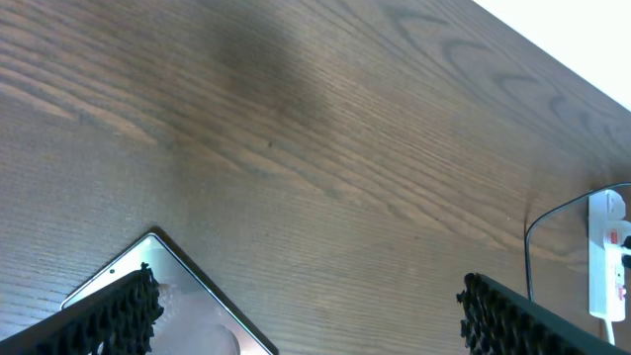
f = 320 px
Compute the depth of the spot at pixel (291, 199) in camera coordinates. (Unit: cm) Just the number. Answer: 31.6
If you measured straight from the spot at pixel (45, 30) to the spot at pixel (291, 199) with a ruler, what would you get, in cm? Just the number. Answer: 24.0
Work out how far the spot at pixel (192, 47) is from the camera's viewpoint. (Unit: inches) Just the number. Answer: 11.6
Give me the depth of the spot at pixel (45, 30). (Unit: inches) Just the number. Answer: 9.8
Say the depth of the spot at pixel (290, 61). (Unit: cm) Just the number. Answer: 33.4
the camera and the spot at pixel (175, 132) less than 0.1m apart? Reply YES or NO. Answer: NO
